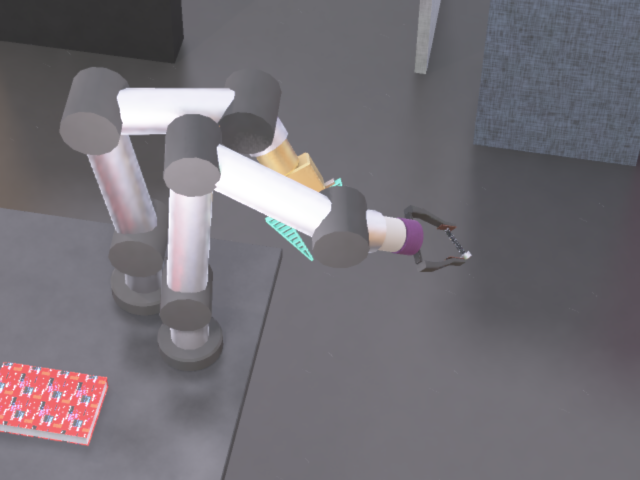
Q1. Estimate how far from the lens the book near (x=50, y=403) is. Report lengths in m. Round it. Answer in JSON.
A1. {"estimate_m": 2.8}

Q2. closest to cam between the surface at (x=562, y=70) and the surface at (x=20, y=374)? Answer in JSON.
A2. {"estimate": "surface at (x=20, y=374)"}

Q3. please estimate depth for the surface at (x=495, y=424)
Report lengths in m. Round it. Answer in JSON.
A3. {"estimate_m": 3.8}

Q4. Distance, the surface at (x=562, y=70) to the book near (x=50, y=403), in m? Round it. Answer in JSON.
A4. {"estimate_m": 1.9}

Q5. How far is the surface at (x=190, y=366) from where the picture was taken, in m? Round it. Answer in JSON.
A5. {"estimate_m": 2.8}

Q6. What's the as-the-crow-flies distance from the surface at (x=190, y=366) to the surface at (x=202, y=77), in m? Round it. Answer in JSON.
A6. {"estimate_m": 1.9}

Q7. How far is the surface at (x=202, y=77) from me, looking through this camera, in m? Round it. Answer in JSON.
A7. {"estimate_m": 4.6}

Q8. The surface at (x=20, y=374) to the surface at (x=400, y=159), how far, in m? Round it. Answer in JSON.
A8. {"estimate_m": 1.8}

